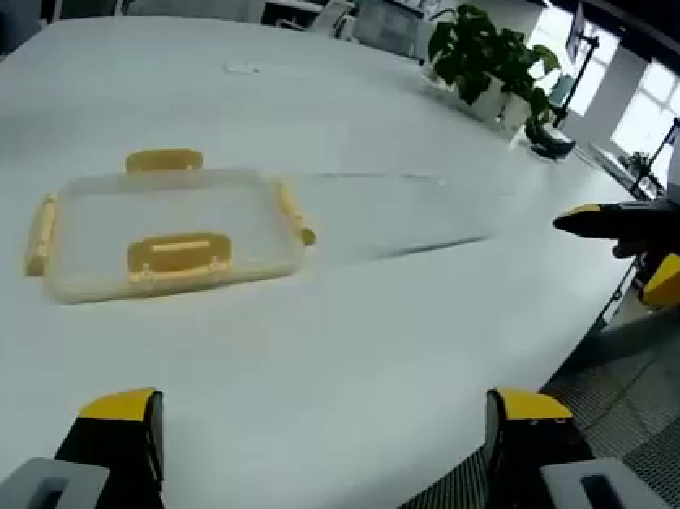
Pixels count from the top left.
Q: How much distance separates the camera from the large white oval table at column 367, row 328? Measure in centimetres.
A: 21.5
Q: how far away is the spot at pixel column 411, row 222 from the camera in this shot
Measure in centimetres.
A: 32.1
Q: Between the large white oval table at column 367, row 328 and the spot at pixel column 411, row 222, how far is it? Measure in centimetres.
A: 14.0
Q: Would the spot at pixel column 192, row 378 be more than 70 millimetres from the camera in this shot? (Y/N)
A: Y
